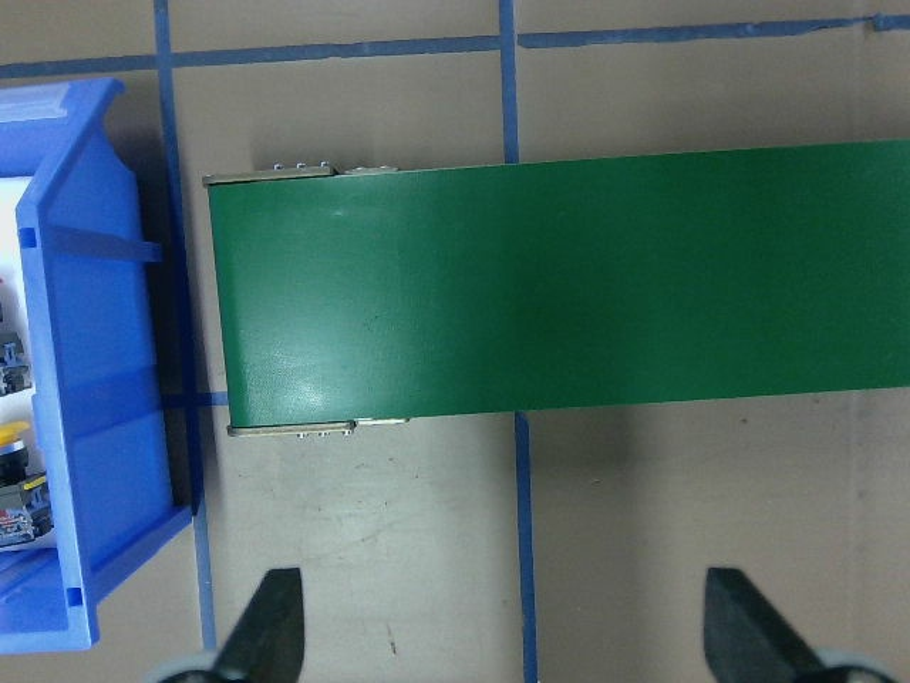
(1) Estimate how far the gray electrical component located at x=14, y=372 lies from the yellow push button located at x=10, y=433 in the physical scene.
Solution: Roughly 1.6 inches
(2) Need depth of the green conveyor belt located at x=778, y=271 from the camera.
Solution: Roughly 15.8 inches
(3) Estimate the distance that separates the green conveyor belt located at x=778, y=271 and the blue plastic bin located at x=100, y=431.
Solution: Roughly 16.5 inches
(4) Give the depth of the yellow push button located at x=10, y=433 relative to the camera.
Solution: Roughly 17.0 inches
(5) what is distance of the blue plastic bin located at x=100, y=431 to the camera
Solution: Roughly 15.5 inches
